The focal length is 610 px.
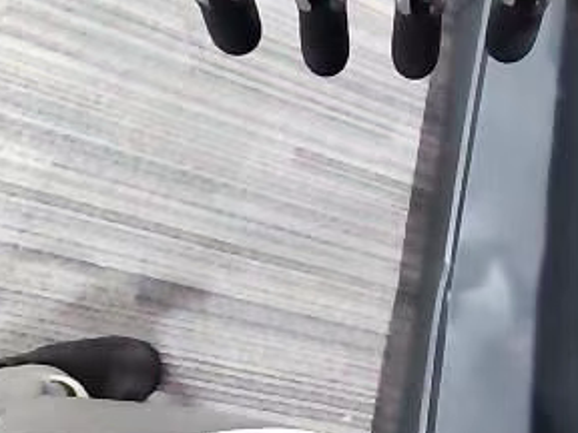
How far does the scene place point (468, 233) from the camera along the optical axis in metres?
0.529

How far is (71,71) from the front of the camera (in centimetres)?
61.6

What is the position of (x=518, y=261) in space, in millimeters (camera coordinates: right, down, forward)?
(211, 42, 533)

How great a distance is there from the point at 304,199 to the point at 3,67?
297 millimetres

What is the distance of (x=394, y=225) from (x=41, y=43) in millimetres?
385

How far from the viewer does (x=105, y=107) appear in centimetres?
61.5

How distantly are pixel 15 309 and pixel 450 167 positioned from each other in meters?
0.411

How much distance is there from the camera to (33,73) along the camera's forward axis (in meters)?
0.607

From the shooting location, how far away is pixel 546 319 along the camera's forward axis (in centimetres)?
52.4

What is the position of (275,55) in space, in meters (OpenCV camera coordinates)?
(-0.012, -0.177, 0.674)

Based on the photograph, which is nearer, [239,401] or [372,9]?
[239,401]

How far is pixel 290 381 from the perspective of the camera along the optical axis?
1.922ft

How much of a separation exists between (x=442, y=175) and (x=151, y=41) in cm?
32.8

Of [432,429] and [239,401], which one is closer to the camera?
[432,429]

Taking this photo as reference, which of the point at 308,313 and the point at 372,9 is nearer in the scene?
the point at 308,313

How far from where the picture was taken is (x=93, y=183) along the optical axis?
59.3 cm

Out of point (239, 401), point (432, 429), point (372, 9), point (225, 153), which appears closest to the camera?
point (432, 429)

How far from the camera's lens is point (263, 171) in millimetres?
635

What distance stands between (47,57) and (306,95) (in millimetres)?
248

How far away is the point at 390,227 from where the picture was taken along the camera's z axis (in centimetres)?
65.1

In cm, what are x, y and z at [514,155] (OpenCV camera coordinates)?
(21.6, -5.9, 55.5)

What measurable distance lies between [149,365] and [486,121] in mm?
374

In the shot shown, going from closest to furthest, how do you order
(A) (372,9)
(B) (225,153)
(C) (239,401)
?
(C) (239,401)
(B) (225,153)
(A) (372,9)
